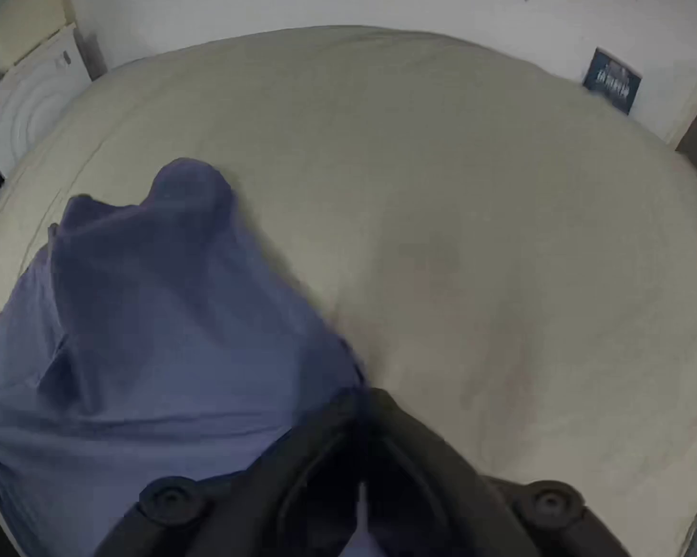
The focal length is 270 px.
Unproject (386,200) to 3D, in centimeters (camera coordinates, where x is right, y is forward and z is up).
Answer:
(2.4, 16.4, 4.9)

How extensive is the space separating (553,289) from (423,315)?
3.43 inches

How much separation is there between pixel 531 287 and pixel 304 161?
0.172 meters

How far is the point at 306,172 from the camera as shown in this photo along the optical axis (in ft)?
0.581

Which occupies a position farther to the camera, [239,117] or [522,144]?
[239,117]

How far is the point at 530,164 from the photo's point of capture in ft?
0.609

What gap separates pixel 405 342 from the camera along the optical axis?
12.3 cm

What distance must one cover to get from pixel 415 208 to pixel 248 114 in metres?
0.193

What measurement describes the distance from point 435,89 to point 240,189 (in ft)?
0.800

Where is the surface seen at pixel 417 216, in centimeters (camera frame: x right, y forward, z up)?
(4.1, 15.7, 3.7)

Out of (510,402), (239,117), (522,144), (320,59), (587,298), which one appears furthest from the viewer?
(320,59)

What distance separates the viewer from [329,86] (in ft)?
0.816

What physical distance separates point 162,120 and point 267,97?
136 mm

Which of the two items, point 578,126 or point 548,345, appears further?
point 578,126

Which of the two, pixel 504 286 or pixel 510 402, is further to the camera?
pixel 504 286

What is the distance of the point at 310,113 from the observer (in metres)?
0.217

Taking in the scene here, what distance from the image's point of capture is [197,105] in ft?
0.814

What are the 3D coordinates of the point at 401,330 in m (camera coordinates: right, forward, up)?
(0.025, 0.126, -0.025)

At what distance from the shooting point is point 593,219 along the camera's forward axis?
0.517 ft

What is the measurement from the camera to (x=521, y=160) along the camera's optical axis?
0.187 meters

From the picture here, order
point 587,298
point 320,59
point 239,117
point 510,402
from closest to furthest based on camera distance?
point 510,402
point 587,298
point 239,117
point 320,59

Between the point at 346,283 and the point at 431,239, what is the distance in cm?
5.6

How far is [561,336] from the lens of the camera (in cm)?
11.9
